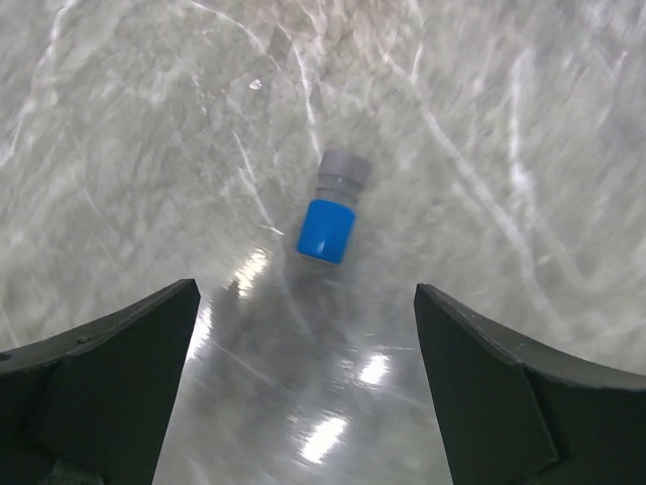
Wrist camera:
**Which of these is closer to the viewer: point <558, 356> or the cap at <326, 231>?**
point <558, 356>

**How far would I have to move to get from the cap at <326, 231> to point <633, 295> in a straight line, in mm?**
212 mm

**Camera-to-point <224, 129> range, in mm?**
239 mm

